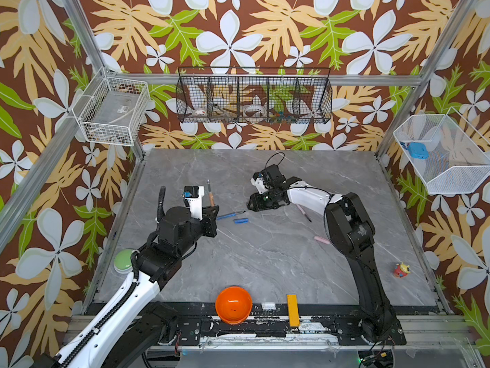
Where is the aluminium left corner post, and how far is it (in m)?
(92, 42), 0.844 m
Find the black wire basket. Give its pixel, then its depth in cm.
(209, 95), 98.5 cm
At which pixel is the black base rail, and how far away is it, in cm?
(173, 322), 67.0 cm
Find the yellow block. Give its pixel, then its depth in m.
(293, 305), 0.796 m
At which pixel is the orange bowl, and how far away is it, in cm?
(233, 304), 79.2 cm
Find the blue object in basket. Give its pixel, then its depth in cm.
(416, 149), 87.2 cm
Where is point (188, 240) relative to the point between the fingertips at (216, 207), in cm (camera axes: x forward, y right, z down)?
-14.8, -5.1, 6.3
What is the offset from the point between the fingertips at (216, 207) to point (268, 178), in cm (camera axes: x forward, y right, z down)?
10.5, 16.6, -8.9
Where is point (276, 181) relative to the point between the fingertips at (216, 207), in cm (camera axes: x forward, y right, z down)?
8.4, 19.1, -7.7
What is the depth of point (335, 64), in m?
0.919
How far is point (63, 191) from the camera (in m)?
0.739
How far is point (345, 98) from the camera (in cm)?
103.6
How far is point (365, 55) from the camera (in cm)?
89.9
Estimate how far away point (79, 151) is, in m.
0.826
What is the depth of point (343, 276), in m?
0.864
